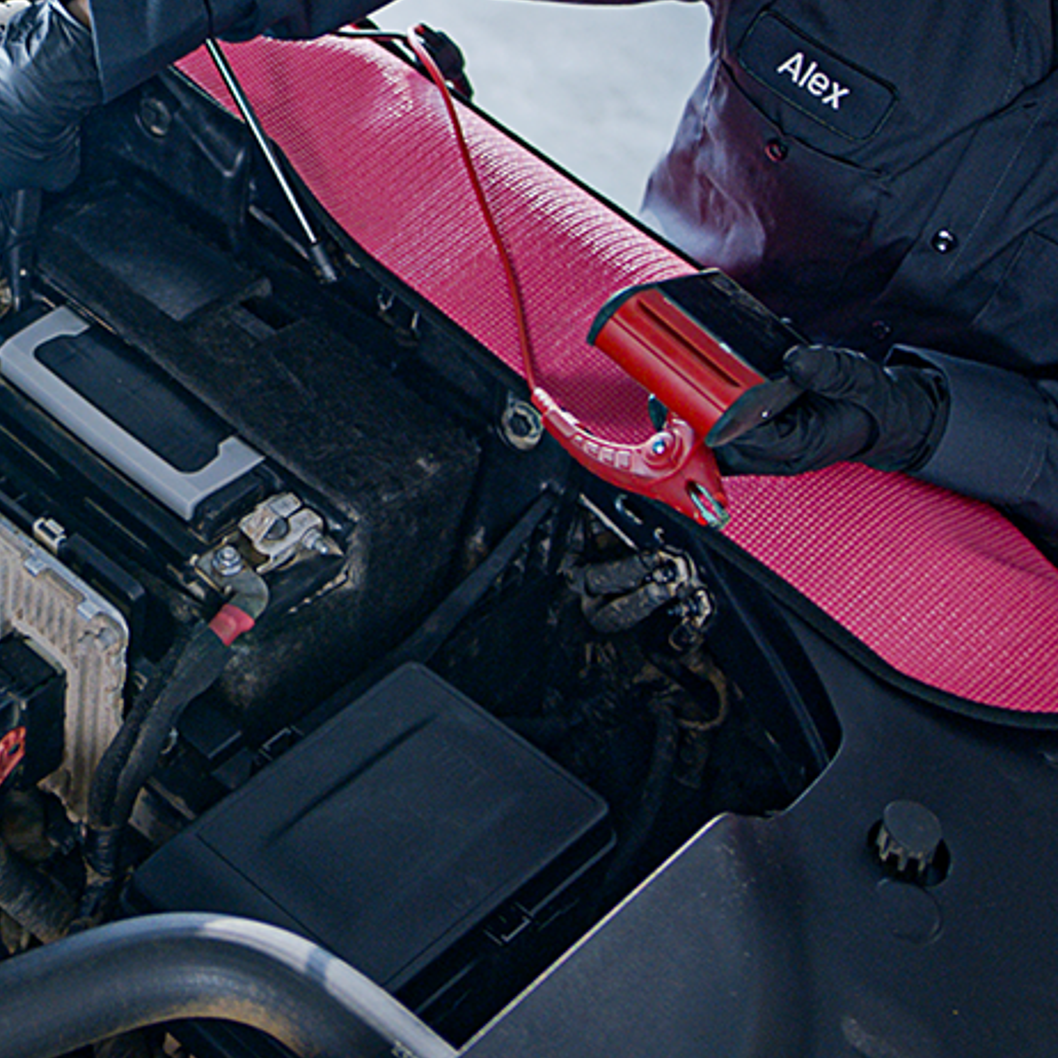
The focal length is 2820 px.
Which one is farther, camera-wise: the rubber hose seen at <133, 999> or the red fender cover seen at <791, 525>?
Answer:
the red fender cover
